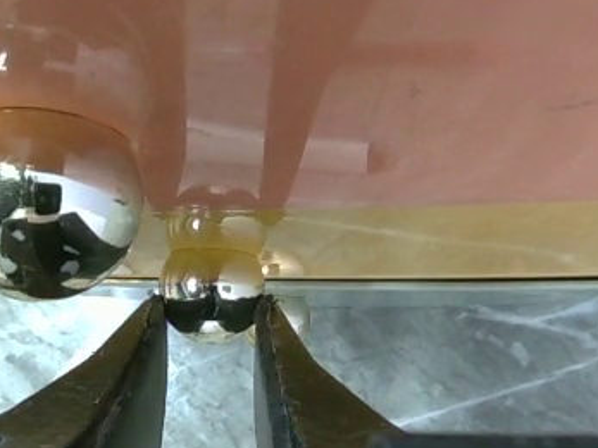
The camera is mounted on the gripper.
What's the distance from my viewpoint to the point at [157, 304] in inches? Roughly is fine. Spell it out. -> five inches
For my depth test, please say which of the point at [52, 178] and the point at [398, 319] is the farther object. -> the point at [398, 319]
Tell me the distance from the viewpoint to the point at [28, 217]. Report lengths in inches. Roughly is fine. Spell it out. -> four inches
